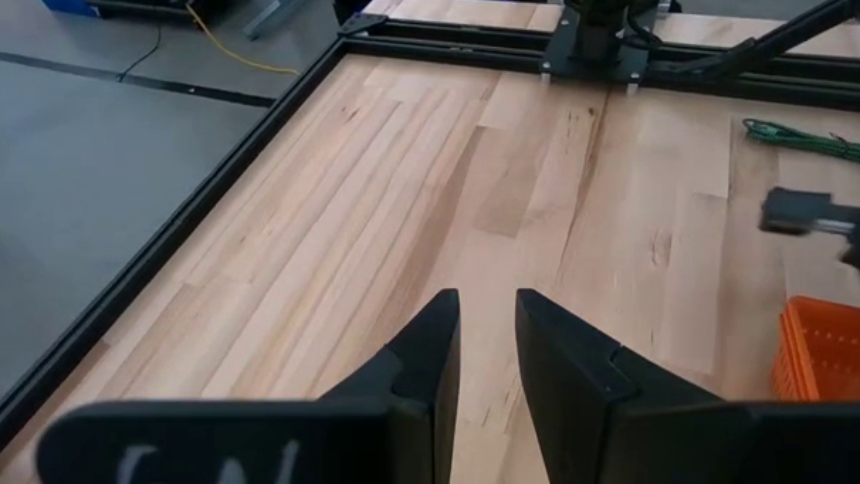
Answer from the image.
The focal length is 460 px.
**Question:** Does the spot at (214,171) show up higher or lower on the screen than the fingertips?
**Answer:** higher

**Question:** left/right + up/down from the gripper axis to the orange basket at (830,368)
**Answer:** right 10.6 inches, down 6.0 inches

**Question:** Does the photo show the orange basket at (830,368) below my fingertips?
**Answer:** yes

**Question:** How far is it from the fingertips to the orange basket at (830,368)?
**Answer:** 14.2 inches

